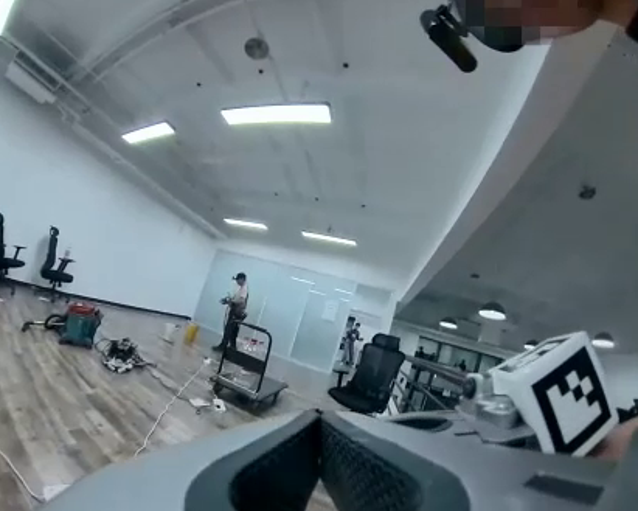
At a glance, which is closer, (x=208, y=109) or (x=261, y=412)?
(x=261, y=412)

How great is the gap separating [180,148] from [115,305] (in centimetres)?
356.0

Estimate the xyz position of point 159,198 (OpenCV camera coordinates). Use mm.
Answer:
(-3579, -1412, 4702)

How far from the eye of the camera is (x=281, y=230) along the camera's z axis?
6373 mm

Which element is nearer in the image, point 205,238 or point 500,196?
point 500,196

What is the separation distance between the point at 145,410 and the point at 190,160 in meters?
4.925

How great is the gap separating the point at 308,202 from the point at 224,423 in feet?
15.229

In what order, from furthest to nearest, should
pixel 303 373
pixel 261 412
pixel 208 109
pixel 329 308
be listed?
1. pixel 329 308
2. pixel 303 373
3. pixel 208 109
4. pixel 261 412

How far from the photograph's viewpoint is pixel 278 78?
2521 mm

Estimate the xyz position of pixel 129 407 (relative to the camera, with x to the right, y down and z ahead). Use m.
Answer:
(-1.382, 1.052, 1.171)

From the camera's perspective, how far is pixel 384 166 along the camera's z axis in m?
3.638

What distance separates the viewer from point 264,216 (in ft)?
21.307

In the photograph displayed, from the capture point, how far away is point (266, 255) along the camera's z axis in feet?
20.468

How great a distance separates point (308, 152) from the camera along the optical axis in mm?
3840

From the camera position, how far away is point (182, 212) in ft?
17.647

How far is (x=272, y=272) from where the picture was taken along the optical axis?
19.802ft

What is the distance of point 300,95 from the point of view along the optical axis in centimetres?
278.7

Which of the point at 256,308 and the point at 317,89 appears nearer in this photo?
the point at 317,89

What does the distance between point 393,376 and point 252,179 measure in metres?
4.630

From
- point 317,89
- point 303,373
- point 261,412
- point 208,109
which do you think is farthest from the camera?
point 303,373

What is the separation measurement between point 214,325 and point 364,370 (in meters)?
4.869

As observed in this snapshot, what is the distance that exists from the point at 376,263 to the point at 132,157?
18.251 feet

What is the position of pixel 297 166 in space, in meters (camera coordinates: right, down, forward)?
(-0.390, -1.643, 4.277)
